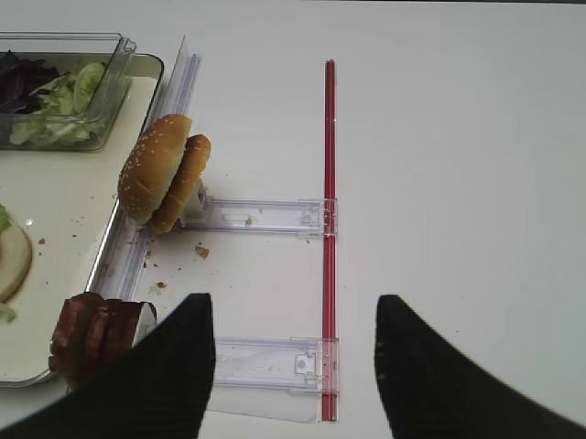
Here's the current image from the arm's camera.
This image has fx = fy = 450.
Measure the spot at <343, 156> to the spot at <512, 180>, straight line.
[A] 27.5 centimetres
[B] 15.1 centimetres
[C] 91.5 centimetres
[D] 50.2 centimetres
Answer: B
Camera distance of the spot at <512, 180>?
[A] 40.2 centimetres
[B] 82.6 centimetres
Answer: A
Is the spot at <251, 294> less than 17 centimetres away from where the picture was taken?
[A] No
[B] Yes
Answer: A
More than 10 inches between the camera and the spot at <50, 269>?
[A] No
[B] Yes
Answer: B
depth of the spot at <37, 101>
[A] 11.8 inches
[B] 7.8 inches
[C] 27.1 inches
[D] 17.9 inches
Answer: D
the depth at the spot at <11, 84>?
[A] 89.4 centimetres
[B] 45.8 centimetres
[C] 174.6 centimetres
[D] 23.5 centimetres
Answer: B
